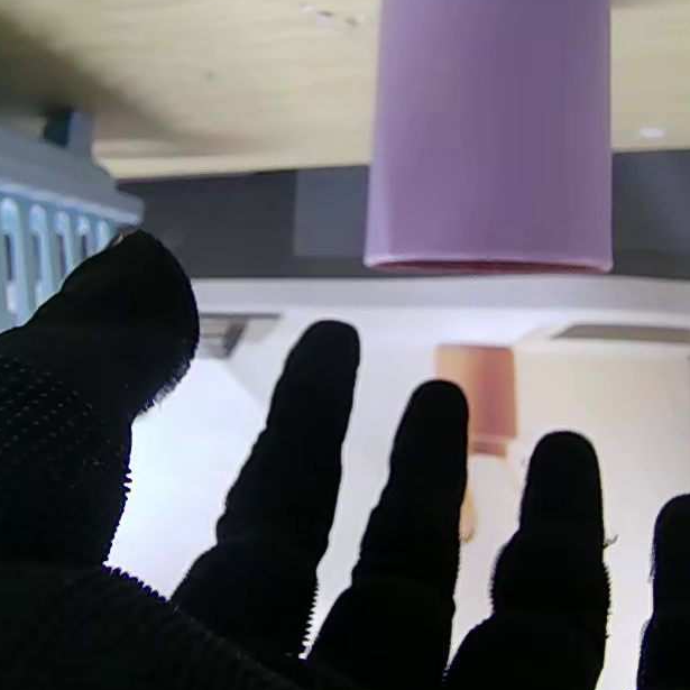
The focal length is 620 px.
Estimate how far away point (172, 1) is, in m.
0.234
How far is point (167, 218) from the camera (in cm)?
61.2
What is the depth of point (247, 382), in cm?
57.6
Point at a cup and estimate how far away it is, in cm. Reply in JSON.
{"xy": [488, 86], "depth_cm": 14.5}
